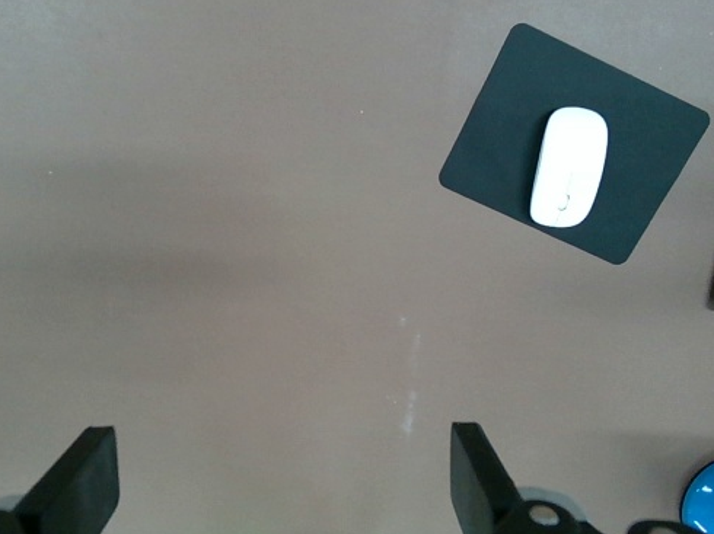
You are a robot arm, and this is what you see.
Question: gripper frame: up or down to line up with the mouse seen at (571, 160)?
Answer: up

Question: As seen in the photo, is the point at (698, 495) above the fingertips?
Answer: no

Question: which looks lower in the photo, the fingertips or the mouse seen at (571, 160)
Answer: the fingertips

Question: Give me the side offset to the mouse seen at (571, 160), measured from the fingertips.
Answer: 23.5 cm to the right

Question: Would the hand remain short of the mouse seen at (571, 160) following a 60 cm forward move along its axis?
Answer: no

